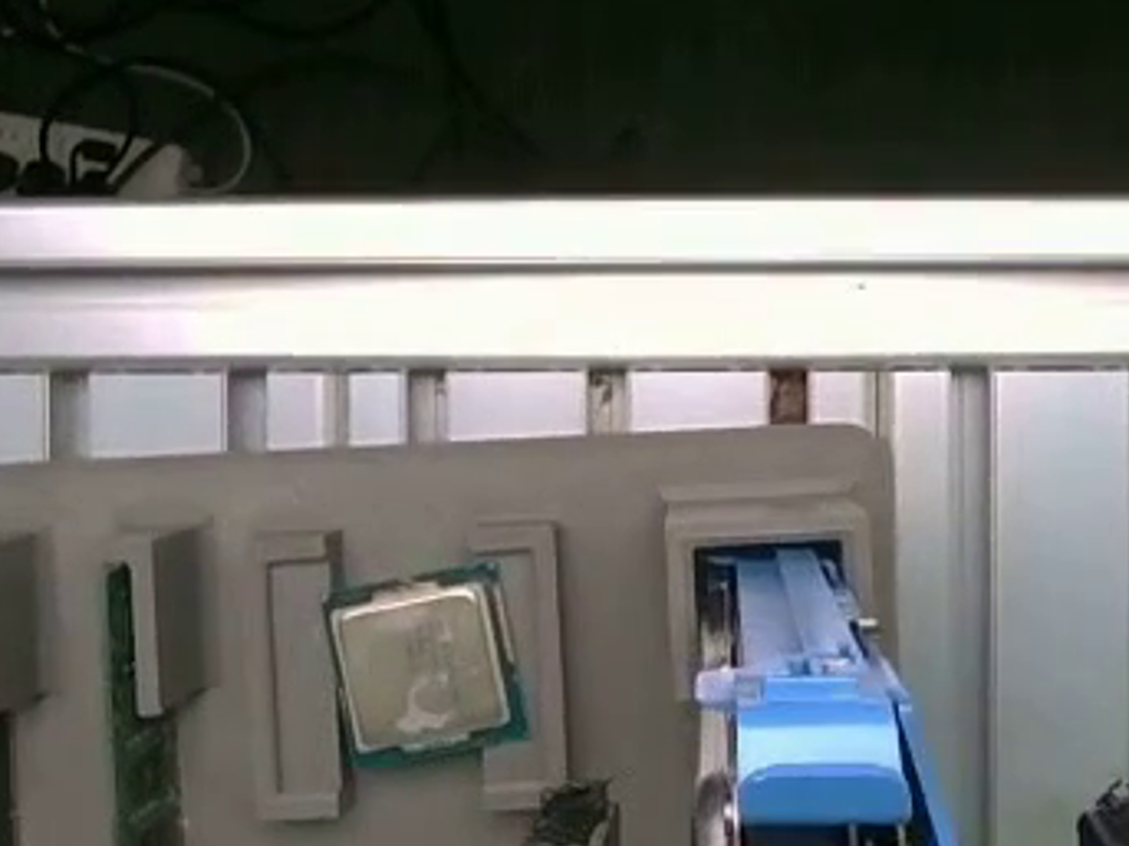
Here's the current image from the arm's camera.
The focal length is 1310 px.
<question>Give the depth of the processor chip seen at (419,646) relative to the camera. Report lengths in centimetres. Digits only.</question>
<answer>26</answer>
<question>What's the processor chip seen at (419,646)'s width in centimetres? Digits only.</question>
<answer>3</answer>
